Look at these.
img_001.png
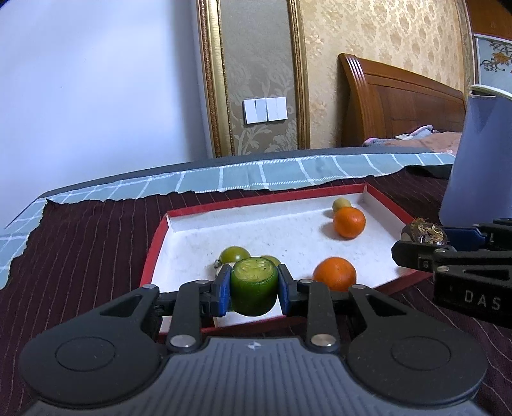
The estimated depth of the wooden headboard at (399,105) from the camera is 1.040 metres.
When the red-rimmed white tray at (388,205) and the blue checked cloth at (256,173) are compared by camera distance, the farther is the blue checked cloth.
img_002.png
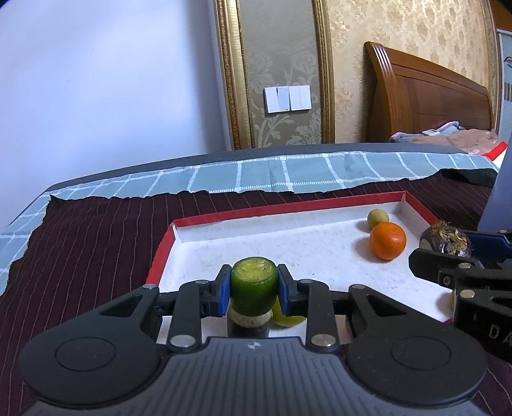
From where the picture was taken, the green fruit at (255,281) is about 0.131 metres away.
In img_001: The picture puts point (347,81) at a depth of 0.971 metres.
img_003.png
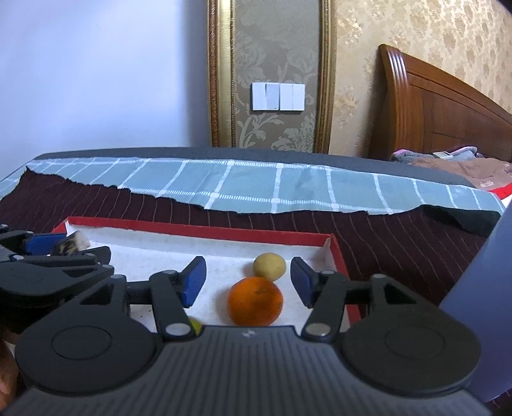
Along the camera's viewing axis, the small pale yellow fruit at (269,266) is 0.202 metres out.
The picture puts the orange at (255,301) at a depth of 0.164 metres.
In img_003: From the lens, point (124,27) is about 0.572 metres away.
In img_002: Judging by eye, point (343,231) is 0.281 metres from the camera.
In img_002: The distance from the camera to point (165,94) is 0.715 metres.
